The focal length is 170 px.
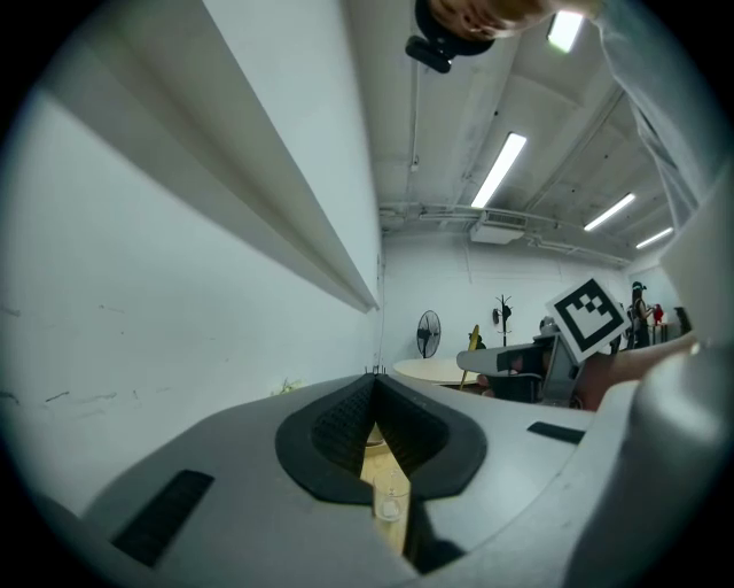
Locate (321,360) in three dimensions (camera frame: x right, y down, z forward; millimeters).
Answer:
(-255, 381, 910)

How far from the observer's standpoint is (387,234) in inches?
139.60

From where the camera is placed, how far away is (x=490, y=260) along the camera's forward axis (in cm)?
316.7

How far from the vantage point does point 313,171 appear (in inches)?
16.47

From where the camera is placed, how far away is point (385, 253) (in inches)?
136.45

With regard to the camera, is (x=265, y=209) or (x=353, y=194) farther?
(x=353, y=194)

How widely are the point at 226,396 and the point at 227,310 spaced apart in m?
0.208

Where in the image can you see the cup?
[390, 505]

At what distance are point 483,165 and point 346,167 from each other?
7.569 feet

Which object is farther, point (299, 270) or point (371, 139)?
point (371, 139)

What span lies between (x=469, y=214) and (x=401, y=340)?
8.646ft

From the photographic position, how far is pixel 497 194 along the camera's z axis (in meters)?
2.354

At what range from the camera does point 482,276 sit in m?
3.120

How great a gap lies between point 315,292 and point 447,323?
9.340ft

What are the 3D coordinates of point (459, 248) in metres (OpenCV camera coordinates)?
(1.897, -0.892, 3.294)

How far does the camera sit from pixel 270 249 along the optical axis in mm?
491

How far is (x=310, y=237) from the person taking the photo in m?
0.684
